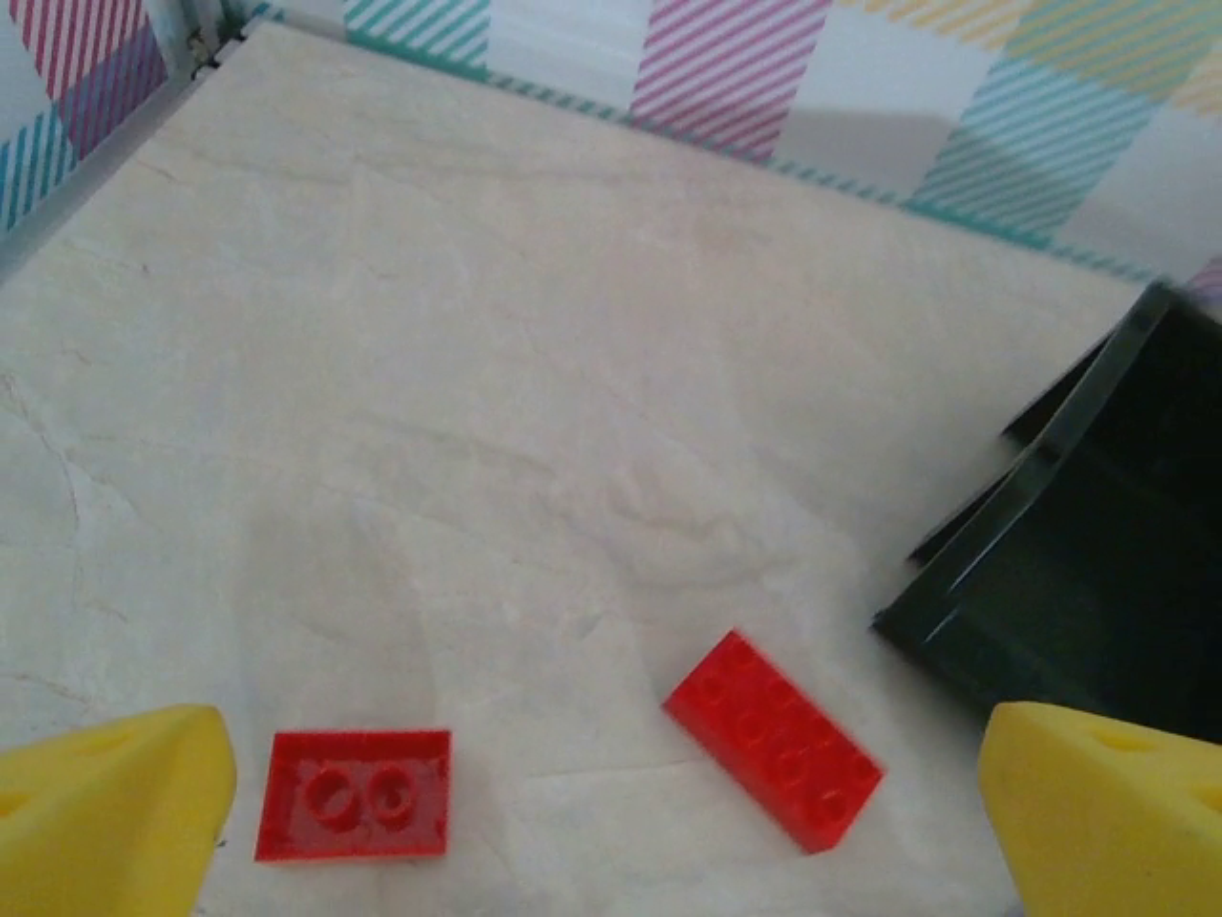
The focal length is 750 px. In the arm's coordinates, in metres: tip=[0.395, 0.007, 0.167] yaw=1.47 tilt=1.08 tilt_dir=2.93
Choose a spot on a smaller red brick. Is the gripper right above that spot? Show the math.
Smaller red brick: at (354, 797)
Spot straight below the gripper: (506, 881)
Gap right in the image ≈ -0.044 m
Gap up in the image ≈ 0.018 m
Image right, in the arm's axes = (cos(yaw), sin(yaw)) = (cos(1.47), sin(1.47)) = (0.101, 0.995)
Image up, in the arm's axes = (-sin(yaw), cos(yaw)) = (-0.995, 0.101)
Move = gap right × image right + gap up × image up = -0.044 × (0.101, 0.995) + 0.018 × (-0.995, 0.101) = (-0.022, -0.042) m
Goal = tip + move = (0.395, 0.007) + (-0.022, -0.042) = (0.373, -0.035) m
Length of the move = √((-0.022)² + (-0.042)²) = 0.047 m
Lined up (within 0.02 m)? 0.047 ≥ 0.02, so no
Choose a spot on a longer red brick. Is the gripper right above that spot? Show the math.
Longer red brick: at (774, 738)
Spot straight below the gripper: (506, 881)
Gap right in the image ≈ 0.078 m
Gap up in the image ≈ 0.037 m
Image right, in the arm's axes = (cos(yaw), sin(yaw)) = (cos(1.47), sin(1.47)) = (0.101, 0.995)
Image up, in the arm's axes = (-sin(yaw), cos(yaw)) = (-0.995, 0.101)
Move = gap right × image right + gap up × image up = 0.078 × (0.101, 0.995) + 0.037 × (-0.995, 0.101) = (-0.029, 0.081) m
Goal = tip + move = (0.395, 0.007) + (-0.029, 0.081) = (0.366, 0.088) m
Length of the move = √((-0.029)² + 0.081²) = 0.086 m
Lined up (within 0.02 m)? 0.086 ≥ 0.02, so no
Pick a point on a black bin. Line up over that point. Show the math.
Black bin: at (1072, 574)
Spot straight below the gripper: (506, 881)
Gap right in the image ≈ 0.222 m
Gap up in the image ≈ 0.110 m
Image right, in the arm's axes = (cos(yaw), sin(yaw)) = (cos(1.47), sin(1.47)) = (0.101, 0.995)
Image up, in the arm's axes = (-sin(yaw), cos(yaw)) = (-0.995, 0.101)
Move = gap right × image right + gap up × image up = 0.222 × (0.101, 0.995) + 0.110 × (-0.995, 0.101) = (-0.087, 0.232) m
Goal = tip + move = (0.395, 0.007) + (-0.087, 0.232) = (0.308, 0.239) m
Length of the move = √((-0.087)² + 0.232²) = 0.248 m
Lined up before the move (within 0.02 m)? 0.248 ≥ 0.02, so no
